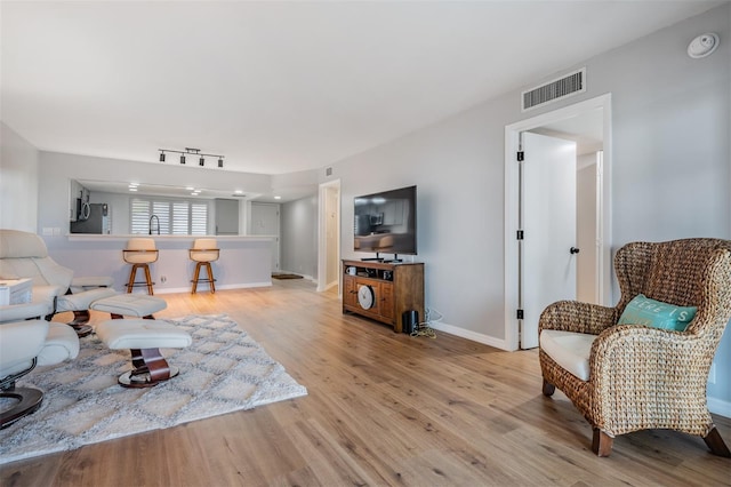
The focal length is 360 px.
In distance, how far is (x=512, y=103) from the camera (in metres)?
3.22

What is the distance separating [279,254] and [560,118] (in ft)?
28.4

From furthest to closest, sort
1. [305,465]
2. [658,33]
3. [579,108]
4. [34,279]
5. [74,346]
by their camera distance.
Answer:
[34,279] > [579,108] > [658,33] > [74,346] > [305,465]

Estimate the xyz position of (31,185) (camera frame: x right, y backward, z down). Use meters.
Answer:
(-4.78, -5.14, -0.82)

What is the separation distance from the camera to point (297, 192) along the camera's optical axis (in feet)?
26.0

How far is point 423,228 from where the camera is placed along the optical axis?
13.8 ft

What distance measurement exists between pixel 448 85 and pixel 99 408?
3358 millimetres

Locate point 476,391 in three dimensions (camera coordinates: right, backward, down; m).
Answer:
(0.73, -2.36, 0.97)

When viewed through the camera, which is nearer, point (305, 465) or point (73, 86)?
point (305, 465)

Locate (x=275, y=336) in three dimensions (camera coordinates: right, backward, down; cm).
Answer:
(-91, -366, 95)

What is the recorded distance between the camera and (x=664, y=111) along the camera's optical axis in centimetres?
224

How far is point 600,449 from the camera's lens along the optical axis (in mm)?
1646

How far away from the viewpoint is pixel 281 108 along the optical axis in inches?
144

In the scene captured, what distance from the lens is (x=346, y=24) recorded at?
87.0 inches

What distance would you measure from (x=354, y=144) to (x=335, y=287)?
3.15 m

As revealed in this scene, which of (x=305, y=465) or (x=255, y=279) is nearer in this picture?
(x=305, y=465)

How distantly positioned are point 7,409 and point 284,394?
148 cm

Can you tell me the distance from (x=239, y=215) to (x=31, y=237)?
5.70 metres

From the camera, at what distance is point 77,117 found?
13.0 ft

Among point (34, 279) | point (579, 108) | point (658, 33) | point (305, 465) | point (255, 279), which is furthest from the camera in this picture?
point (255, 279)

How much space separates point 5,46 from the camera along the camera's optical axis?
249cm

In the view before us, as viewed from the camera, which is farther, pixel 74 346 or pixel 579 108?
pixel 579 108

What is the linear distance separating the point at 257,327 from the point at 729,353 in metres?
3.83
